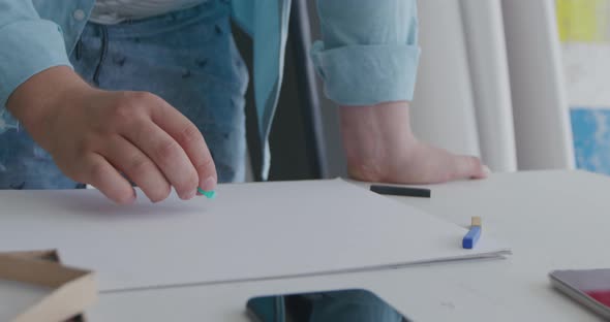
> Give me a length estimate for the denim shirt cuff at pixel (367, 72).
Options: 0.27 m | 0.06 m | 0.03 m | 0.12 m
0.12 m
